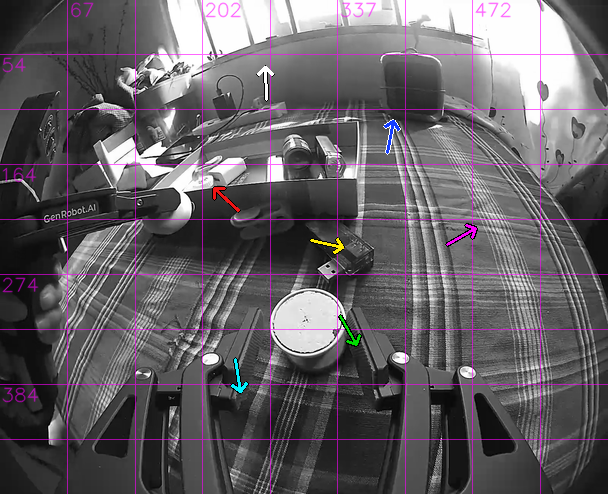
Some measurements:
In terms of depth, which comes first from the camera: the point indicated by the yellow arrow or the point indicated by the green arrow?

The nearer one is the point indicated by the green arrow.

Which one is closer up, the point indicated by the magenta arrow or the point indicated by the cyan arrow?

Going with the point indicated by the cyan arrow.

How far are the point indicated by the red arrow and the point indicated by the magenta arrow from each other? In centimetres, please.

The distance is about 22.5 centimeters.

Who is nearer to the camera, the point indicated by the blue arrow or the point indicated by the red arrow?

The point indicated by the red arrow is closest.

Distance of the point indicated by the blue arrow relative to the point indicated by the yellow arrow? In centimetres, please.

They're about 32.1 centimeters apart.

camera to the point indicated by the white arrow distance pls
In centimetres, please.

Depth: 50.7 centimeters.

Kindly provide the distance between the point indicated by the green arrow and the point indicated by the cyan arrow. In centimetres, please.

Looks like 5.0 centimeters.

